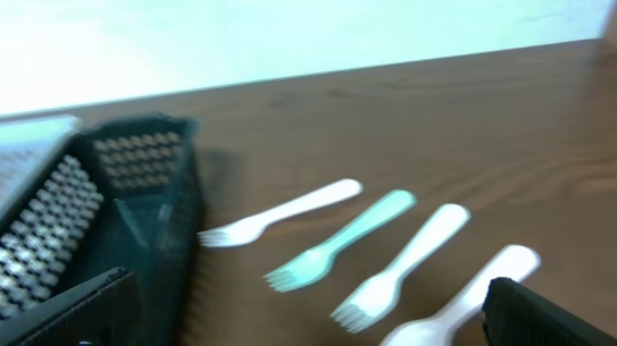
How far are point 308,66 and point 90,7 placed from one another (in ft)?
1.07

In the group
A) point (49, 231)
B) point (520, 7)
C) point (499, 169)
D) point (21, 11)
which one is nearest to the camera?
point (49, 231)

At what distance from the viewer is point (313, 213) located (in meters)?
0.35

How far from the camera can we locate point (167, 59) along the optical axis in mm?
572

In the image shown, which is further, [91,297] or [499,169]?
[499,169]

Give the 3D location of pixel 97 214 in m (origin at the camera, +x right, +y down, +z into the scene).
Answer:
(-0.209, 0.042, 0.364)

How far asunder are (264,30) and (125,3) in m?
0.20

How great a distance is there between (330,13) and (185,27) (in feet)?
0.72

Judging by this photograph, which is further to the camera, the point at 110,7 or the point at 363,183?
the point at 110,7

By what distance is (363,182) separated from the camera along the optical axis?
381 mm

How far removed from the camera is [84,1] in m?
0.51

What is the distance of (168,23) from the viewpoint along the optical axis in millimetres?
539

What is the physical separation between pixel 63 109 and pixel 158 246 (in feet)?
1.64

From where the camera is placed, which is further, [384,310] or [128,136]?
[128,136]

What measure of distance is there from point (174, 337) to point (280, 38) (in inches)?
17.86

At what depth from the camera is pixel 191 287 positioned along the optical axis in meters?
0.30

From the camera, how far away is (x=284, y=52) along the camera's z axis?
1.925 ft

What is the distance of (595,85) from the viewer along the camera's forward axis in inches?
19.35

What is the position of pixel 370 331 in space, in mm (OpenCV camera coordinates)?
(43, 110, 256)

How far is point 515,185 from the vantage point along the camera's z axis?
0.36 meters

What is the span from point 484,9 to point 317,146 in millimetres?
379

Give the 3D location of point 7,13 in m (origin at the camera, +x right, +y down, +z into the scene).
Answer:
(-0.419, -0.223, 0.506)

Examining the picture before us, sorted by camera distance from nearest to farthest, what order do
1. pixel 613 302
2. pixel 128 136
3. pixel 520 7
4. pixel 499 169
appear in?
pixel 613 302
pixel 128 136
pixel 499 169
pixel 520 7
